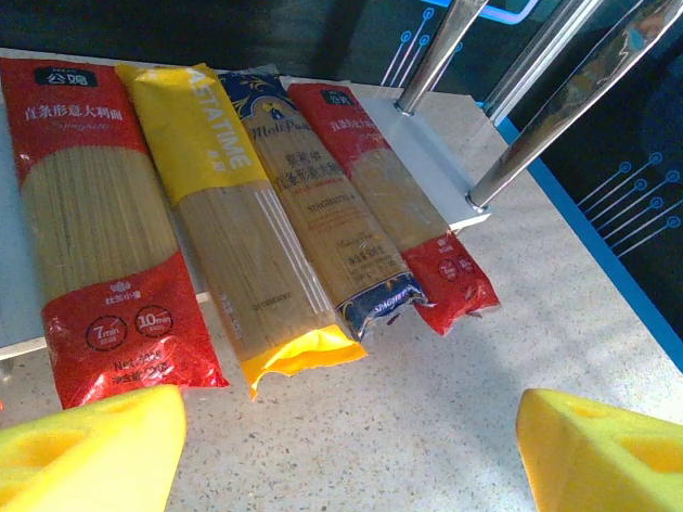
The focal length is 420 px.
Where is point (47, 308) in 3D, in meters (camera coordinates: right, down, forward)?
(-0.167, 0.030, 0.237)

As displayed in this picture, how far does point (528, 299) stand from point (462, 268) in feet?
0.693

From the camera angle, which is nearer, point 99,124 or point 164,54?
point 99,124

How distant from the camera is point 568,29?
696mm

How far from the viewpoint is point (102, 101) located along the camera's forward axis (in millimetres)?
321

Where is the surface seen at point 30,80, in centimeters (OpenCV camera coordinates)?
(-22.7, -12.8, 30.7)

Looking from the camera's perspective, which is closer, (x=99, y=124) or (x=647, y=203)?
(x=99, y=124)

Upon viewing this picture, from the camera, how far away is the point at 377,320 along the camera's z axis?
0.316 metres

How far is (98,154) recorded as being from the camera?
0.294 metres

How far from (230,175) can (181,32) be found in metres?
0.280

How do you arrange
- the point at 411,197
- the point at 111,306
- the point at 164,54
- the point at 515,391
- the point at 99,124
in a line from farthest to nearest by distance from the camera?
the point at 164,54
the point at 515,391
the point at 411,197
the point at 99,124
the point at 111,306

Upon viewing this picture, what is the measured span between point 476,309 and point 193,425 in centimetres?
24.8

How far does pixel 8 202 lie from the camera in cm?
27.8

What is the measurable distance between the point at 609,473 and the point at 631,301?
713 millimetres

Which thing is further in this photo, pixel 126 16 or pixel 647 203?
pixel 647 203

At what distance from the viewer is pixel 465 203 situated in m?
0.480

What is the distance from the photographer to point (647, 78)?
0.630 meters

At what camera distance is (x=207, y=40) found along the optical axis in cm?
51.6

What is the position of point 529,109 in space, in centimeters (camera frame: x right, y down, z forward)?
(36.0, -28.1, 80.0)

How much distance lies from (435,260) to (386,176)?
0.098m

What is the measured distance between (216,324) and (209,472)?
0.108 meters

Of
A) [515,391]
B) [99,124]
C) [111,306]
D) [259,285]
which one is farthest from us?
[515,391]

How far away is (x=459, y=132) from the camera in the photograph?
70.3 centimetres
